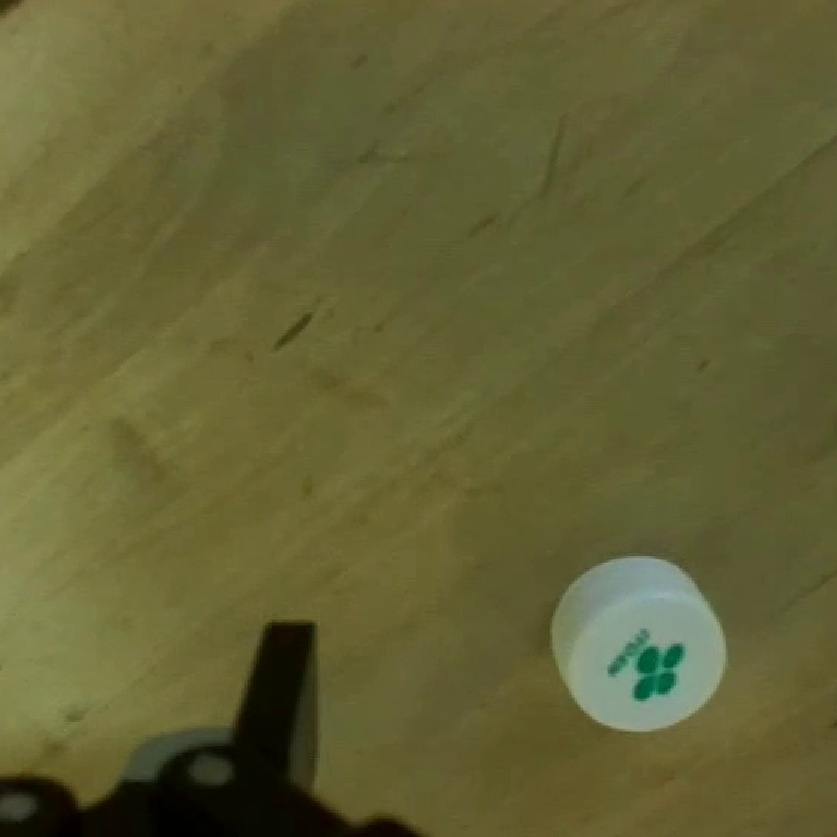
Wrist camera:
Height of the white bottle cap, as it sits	16 mm
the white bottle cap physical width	29 mm
